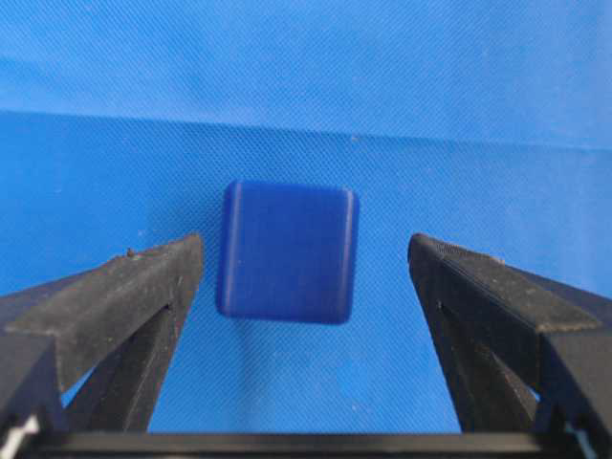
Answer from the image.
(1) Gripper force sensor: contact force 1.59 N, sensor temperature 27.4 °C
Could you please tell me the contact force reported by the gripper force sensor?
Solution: The reported contact force is 1.59 N.
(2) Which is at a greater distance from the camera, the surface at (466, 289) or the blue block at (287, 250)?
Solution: Between the surface at (466, 289) and the blue block at (287, 250), the greater distance from the camera belongs to the blue block at (287, 250).
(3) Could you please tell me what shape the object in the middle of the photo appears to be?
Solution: Square with rounded corners
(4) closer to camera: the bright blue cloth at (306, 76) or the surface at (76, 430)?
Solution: Between the surface at (76, 430) and the bright blue cloth at (306, 76), the nearer to the camera turns out to be the surface at (76, 430).
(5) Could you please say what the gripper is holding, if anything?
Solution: It is not holding anything.
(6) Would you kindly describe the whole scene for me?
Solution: A dark blue, roughly square block rests on a lighter blue, fabric-like surface. Two black gripper fingers reach in from the lower left and lower right, one on each side of the block. A line runs across the surface near the top of the view.
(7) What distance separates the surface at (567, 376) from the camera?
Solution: From where the picture was taken, the surface at (567, 376) is about 8.7 cm away.
